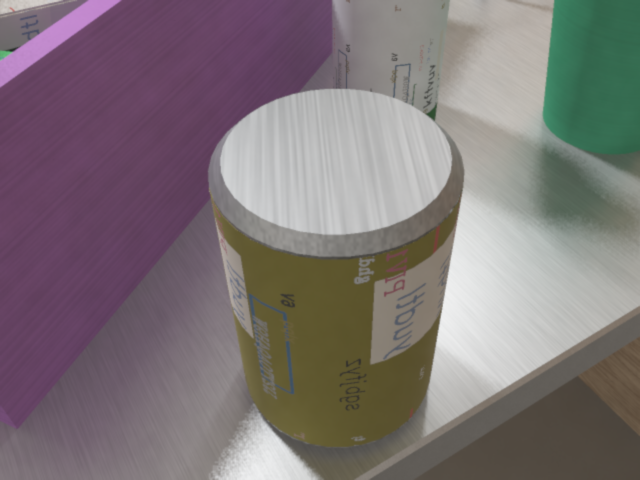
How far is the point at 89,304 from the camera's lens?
0.897 feet

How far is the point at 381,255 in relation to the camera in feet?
0.558

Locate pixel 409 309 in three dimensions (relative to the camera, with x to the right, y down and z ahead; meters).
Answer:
(0.026, 0.020, 0.193)

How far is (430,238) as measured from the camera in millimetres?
177

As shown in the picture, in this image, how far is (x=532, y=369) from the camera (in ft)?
0.876

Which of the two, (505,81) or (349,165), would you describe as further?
(505,81)

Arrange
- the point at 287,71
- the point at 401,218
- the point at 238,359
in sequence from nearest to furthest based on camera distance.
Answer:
the point at 401,218
the point at 238,359
the point at 287,71

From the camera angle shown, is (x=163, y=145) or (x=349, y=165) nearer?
(x=349, y=165)

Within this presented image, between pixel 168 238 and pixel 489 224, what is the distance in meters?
0.155

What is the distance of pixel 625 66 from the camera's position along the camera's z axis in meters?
0.316

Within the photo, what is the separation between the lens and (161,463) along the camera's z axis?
0.797ft

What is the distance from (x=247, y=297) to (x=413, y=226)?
0.184 ft

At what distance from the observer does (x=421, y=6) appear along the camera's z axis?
0.314 m

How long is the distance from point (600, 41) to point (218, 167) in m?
0.216

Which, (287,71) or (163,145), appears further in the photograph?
(287,71)

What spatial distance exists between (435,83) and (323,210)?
20.7 cm

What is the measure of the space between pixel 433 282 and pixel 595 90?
0.638ft

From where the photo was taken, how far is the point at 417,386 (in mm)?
235

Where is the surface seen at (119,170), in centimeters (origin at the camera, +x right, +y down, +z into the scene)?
(-8.0, -2.8, 26.6)

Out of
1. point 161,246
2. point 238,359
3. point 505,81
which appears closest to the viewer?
point 238,359

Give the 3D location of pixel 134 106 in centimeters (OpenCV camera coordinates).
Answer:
(-7.3, -5.3, 26.4)

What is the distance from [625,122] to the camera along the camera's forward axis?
0.342 meters

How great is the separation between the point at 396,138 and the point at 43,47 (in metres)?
0.119
